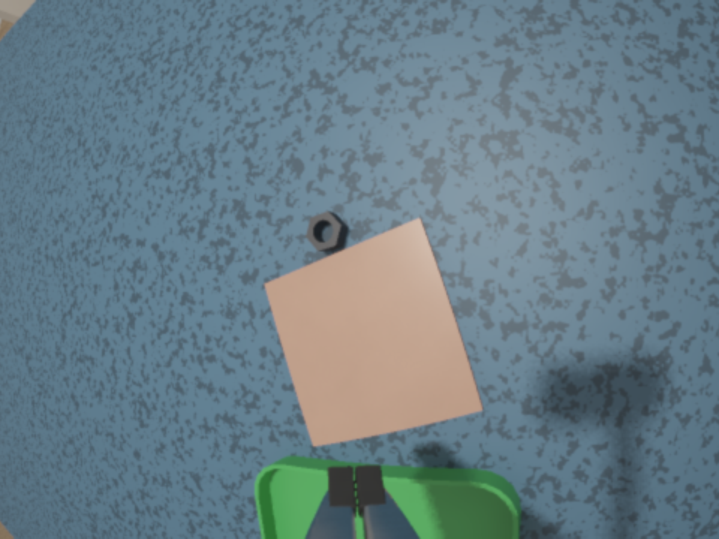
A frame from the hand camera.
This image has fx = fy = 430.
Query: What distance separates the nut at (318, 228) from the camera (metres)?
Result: 0.236
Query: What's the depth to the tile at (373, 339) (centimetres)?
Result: 22.3
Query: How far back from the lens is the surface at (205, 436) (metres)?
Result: 0.275
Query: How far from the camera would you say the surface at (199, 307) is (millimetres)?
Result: 279
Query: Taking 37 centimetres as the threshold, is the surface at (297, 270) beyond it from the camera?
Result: No
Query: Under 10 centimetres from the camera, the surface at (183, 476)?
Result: No
